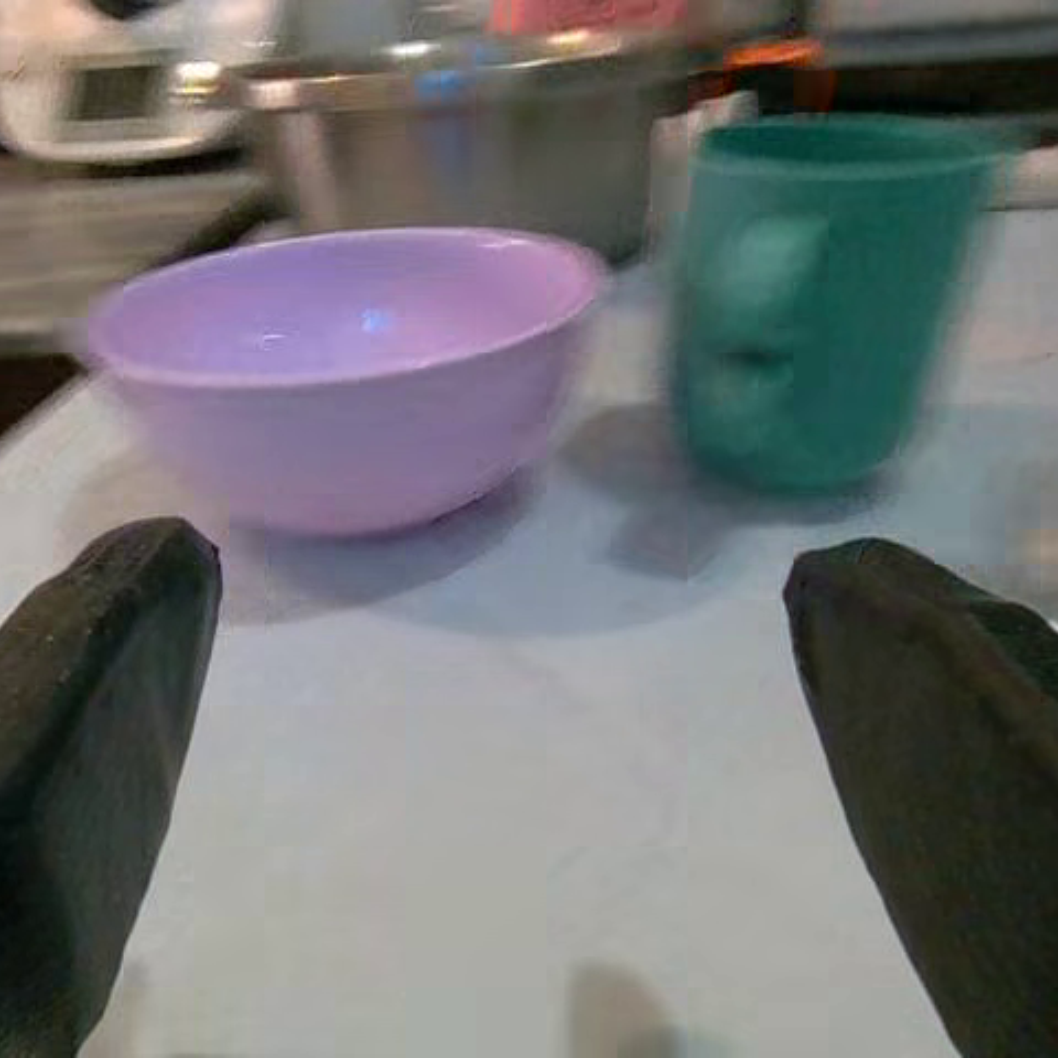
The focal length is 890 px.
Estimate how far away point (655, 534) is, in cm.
24.9
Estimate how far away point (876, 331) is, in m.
0.217
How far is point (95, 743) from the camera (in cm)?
6.7
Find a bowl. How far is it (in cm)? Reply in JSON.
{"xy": [344, 384], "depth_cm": 19.0}
